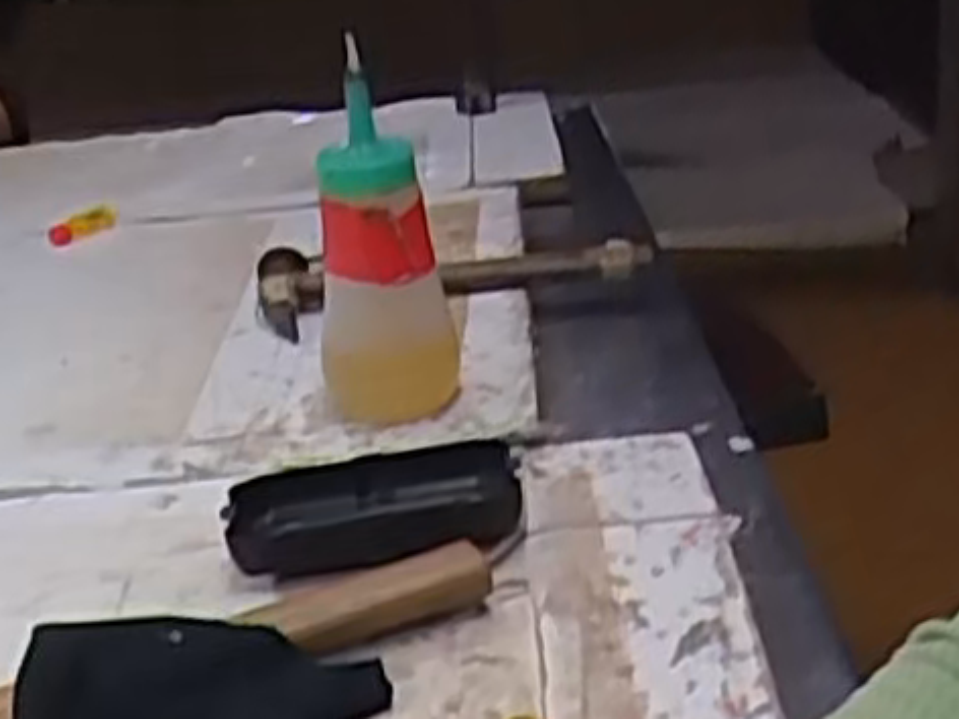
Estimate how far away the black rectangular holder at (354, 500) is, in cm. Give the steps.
Edges: (224, 537), (522, 485)
True size ~ 12.0 cm
Size in pixels = sqrt((522 - 224)**2 + (537 - 485)**2) = 303 px
Focal length ~ 1410 px
Depth = focal length * true size / size in pixels = 1410 * 12.0 / 303 = 55.8 cm
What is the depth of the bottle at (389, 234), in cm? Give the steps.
Edges: (352, 32), (364, 424)
True size ~ 18.4 cm
Size in pixels = sqrt((364 - 352)**2 + (424 - 32)**2) = 392 px
Depth = focal length * true size / size in pixels = 1410 * 18.4 / 392 = 66.2 cm
